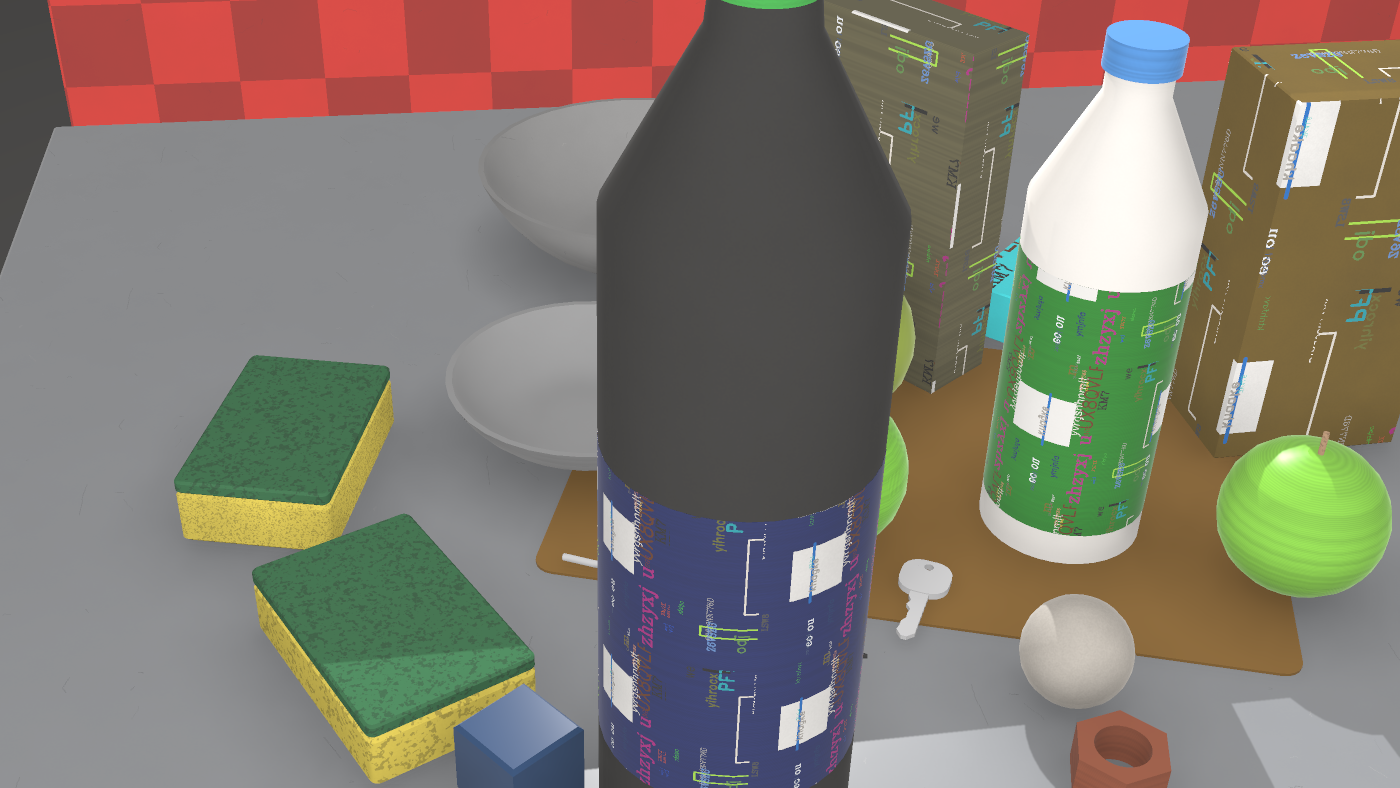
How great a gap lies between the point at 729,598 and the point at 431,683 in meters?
0.154

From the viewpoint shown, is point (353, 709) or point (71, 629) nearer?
point (353, 709)

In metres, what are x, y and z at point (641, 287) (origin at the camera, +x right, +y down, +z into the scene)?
(-0.016, -0.028, 0.442)

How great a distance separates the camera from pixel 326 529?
2.256 feet

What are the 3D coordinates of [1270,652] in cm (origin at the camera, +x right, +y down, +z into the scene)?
(22.7, 10.3, 66.0)

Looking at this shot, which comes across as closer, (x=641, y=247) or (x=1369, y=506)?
(x=641, y=247)

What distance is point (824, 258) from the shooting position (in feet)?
1.410

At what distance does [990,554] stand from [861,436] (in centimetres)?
25.5

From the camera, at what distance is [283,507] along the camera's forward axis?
26.89 inches

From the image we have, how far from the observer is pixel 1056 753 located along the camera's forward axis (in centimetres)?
61.2

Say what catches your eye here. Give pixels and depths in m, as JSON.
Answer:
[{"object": "ball", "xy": [1077, 651], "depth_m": 0.606}, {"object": "key", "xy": [921, 589], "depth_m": 0.681}]

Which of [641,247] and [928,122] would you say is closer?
[641,247]

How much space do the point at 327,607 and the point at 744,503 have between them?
8.82 inches

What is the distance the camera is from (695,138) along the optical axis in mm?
428

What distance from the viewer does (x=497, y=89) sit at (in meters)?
1.179

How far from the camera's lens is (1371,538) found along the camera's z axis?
65.5 cm

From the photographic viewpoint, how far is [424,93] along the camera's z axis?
1.171 m

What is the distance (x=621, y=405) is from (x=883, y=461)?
84 mm
